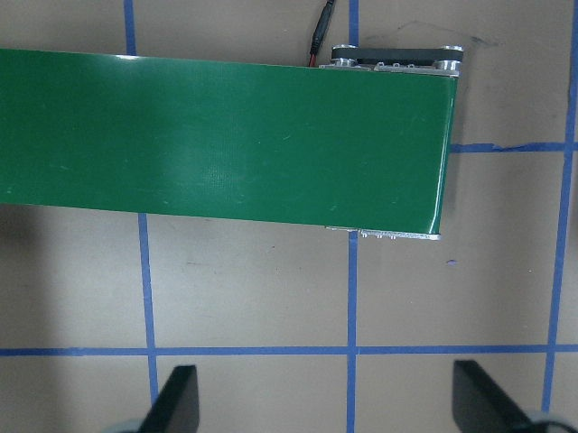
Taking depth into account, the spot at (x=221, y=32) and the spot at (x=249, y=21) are 3.2 cm apart.
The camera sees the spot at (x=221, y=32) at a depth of 45.2 cm.
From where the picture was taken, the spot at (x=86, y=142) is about 40.8 cm away.
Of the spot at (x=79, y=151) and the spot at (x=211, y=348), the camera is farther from the spot at (x=211, y=348).
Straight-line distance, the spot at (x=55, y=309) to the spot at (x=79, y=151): 22.0 cm.
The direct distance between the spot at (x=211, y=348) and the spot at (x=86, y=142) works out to 27.8 cm.
